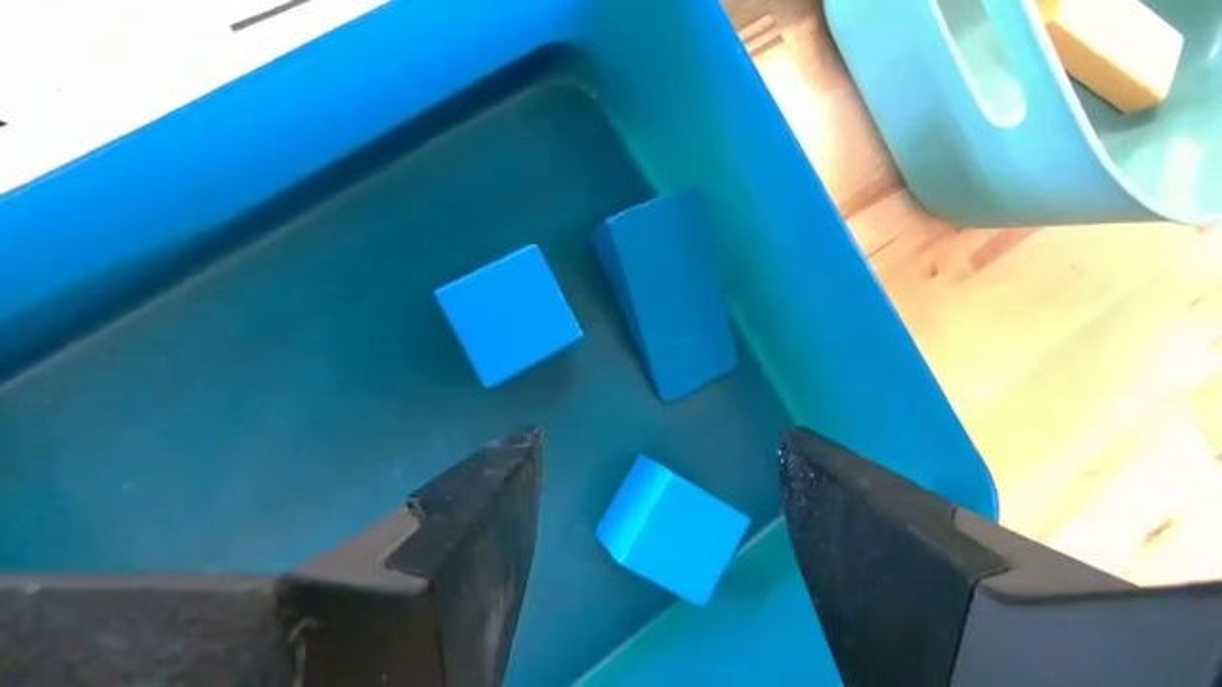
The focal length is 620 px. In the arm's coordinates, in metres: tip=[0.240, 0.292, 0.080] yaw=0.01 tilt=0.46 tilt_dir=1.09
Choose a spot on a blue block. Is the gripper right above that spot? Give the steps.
Blue block: at (510, 317)
Spot straight below the gripper: (582, 424)
Offset right in the picture ≈ -0.026 m
Offset up in the picture ≈ 0.031 m
Picture right, in the arm's axes = (cos(yaw), sin(yaw)) = (cos(0.01), sin(0.01)) = (1.000, 0.010)
Picture up, in the arm's axes = (-sin(yaw), cos(yaw)) = (-0.010, 1.000)
Move = offset right × picture right + offset up × picture up = -0.026 × (1.000, 0.010) + 0.031 × (-0.010, 1.000) = (-0.026, 0.031) m
Target = tip + move = (0.240, 0.292) + (-0.026, 0.031) = (0.214, 0.323) m
Distance to move = √((-0.026)² + 0.031²) = 0.040 m
Lined up (within 0.02 m)? 0.040 ≥ 0.02, so no
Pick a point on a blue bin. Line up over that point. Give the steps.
Blue bin: at (243, 392)
Spot straight below the gripper: (582, 424)
Offset right in the picture ≈ -0.100 m
Offset up in the picture ≈ 0.011 m
Picture right, in the arm's axes = (cos(yaw), sin(yaw)) = (cos(0.01), sin(0.01)) = (1.000, 0.010)
Picture up, in the arm's axes = (-sin(yaw), cos(yaw)) = (-0.010, 1.000)
Move = offset right × picture right + offset up × picture up = -0.100 × (1.000, 0.010) + 0.011 × (-0.010, 1.000) = (-0.100, 0.010) m
Target = tip + move = (0.240, 0.292) + (-0.100, 0.010) = (0.140, 0.302) m
Distance to move = √((-0.100)² + 0.010²) = 0.100 m
Lined up before the move (within 0.02 m)? 0.100 ≥ 0.02, so no
